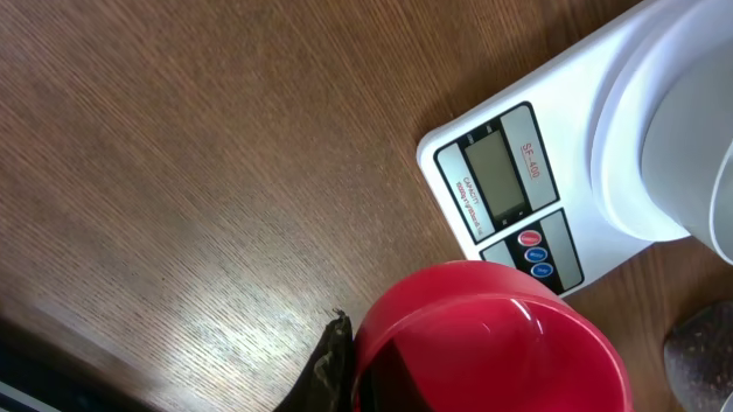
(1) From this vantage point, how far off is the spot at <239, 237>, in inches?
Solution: 8.0 inches
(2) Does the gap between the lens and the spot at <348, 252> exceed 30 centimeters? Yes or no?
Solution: no
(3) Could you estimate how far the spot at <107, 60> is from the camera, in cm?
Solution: 15.7 centimeters
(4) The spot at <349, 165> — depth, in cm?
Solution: 20.3 centimeters
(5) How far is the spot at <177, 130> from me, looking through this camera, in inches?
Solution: 6.9 inches
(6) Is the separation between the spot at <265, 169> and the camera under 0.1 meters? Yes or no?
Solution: no
